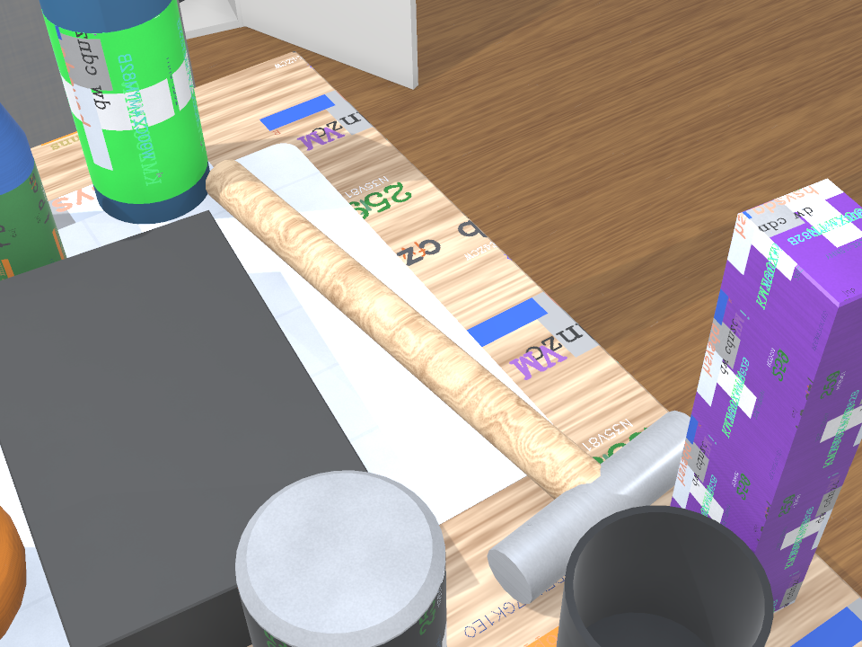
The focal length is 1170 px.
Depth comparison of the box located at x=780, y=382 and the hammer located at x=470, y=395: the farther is the hammer.
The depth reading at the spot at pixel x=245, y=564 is 36.1 centimetres.
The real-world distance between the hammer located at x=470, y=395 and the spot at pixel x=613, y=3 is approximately 159.6 centimetres.
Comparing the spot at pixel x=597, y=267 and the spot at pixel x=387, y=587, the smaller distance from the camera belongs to the spot at pixel x=387, y=587.
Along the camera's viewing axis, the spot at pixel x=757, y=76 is 183.9 centimetres out.
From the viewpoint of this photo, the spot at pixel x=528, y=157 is 170.9 centimetres away.
